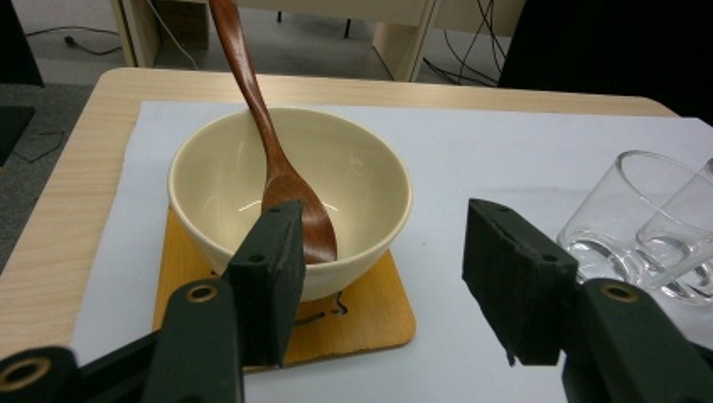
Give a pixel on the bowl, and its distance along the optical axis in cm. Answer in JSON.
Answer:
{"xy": [359, 199], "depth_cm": 23.3}

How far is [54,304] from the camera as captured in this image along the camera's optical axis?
20.5 cm

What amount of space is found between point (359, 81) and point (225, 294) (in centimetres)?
43.0

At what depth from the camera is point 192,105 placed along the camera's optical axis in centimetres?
33.1

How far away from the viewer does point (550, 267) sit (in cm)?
7.0

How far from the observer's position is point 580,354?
6.6 cm

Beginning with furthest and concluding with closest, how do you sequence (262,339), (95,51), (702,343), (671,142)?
(95,51)
(671,142)
(702,343)
(262,339)

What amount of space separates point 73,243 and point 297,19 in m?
2.342

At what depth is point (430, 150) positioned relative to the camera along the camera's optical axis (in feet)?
1.134

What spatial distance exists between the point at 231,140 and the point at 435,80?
6.365ft

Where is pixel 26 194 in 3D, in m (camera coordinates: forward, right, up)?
(1.003, -0.917, 0.019)

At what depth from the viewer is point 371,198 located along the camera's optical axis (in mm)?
225

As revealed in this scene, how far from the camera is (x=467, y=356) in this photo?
8.19 inches

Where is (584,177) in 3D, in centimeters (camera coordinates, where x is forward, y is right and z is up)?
(36.2, 22.6, 2.3)

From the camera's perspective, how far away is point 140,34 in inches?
56.16

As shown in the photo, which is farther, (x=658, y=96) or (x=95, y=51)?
(x=95, y=51)

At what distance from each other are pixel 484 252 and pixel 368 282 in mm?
142

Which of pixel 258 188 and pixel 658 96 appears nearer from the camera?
pixel 258 188
